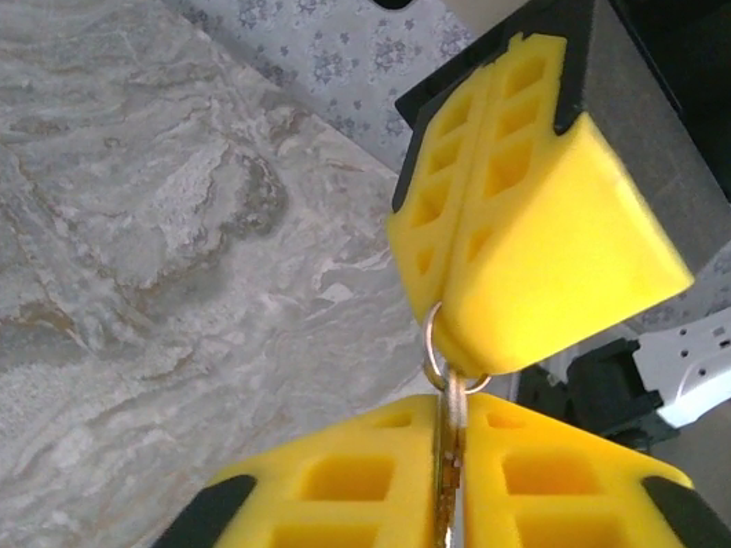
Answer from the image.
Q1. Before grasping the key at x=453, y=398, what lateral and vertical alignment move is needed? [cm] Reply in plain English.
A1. Approximately 0.1 cm to the right and 1.3 cm up.

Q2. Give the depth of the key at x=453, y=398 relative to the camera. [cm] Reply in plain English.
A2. Roughly 8.0 cm.

